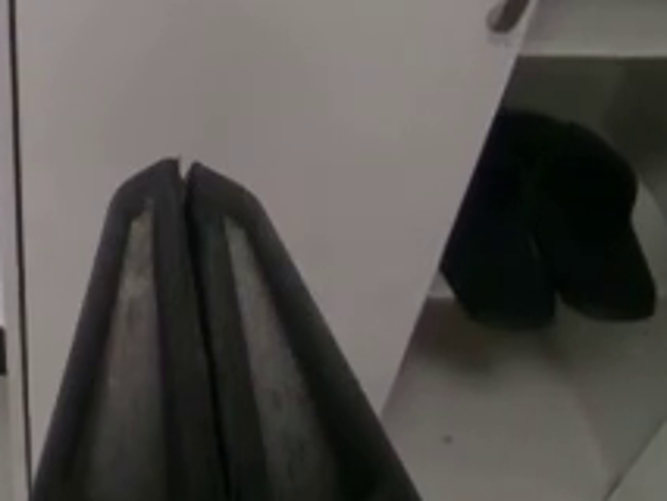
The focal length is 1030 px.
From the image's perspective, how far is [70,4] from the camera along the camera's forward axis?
0.42 m

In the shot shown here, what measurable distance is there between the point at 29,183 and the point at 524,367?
0.61 m

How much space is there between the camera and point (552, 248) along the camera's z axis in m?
0.78

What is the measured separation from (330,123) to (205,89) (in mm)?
68

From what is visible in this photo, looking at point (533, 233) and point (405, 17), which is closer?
point (405, 17)

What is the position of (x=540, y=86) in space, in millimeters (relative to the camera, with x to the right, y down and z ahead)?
(162, -135, 896)

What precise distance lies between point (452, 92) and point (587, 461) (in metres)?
0.51

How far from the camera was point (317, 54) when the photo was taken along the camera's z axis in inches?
18.85

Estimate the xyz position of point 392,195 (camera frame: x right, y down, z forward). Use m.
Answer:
(0.029, -0.029, 0.562)

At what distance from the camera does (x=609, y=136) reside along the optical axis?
917 mm

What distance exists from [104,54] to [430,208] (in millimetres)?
209

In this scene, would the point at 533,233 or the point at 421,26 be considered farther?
the point at 533,233

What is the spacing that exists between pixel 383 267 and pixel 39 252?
197 millimetres

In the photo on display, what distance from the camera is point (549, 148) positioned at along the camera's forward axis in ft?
2.73

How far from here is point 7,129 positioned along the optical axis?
17.77 inches

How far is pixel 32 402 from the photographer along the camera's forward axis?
614mm

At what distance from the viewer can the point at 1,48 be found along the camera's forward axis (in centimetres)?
42.1

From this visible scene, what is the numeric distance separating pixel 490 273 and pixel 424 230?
174 mm

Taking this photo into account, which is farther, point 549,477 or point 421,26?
point 549,477

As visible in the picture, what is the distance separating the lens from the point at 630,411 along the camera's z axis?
893 mm

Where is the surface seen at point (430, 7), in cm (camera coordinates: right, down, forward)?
(4.1, -10.8, 47.7)
